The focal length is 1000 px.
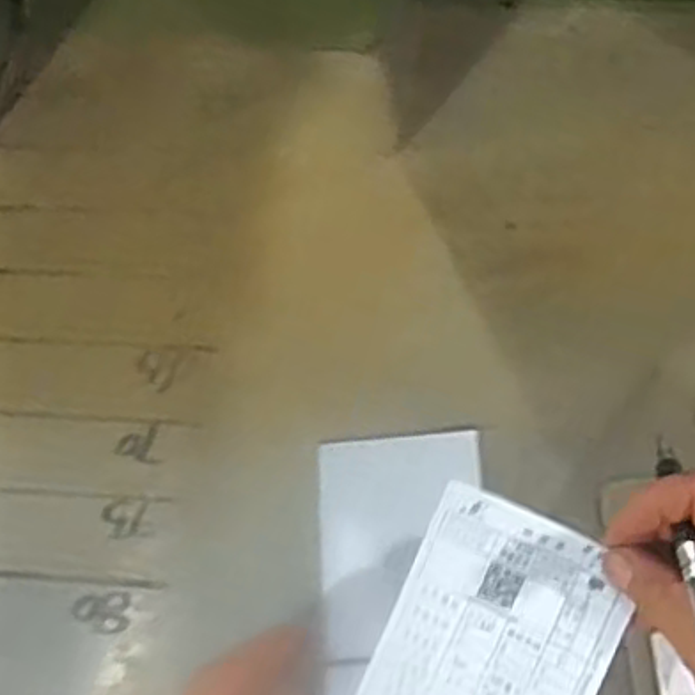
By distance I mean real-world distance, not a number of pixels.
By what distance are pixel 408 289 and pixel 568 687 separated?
290mm

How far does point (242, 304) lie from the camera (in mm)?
644

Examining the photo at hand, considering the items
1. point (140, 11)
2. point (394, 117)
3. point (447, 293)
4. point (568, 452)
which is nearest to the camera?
point (568, 452)

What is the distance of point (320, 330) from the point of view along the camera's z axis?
24.55 inches

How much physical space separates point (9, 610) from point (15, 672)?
0.034m

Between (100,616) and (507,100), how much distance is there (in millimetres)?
420

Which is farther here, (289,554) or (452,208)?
(452,208)

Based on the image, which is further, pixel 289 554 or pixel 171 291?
pixel 171 291

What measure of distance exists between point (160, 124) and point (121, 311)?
0.151 metres

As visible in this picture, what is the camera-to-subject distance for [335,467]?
1.916 ft

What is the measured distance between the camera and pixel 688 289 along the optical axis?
0.605m

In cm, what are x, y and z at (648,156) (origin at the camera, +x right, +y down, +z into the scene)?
(19.7, -12.5, 64.3)

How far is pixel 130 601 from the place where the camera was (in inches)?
22.46

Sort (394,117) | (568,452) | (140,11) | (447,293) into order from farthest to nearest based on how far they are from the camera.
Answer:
(140,11) > (394,117) > (447,293) > (568,452)

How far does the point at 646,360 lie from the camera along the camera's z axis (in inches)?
23.13

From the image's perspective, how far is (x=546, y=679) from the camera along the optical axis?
1.350 feet

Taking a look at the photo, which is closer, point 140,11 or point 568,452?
point 568,452

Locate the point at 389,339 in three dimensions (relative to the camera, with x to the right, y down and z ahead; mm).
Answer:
(26, -5, 616)

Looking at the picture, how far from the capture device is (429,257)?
2.092 feet

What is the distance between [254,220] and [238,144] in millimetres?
67

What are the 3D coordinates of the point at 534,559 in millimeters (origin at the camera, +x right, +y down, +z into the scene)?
(80, 91, 421)

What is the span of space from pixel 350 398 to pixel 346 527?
0.080m

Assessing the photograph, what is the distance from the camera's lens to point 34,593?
0.574 meters
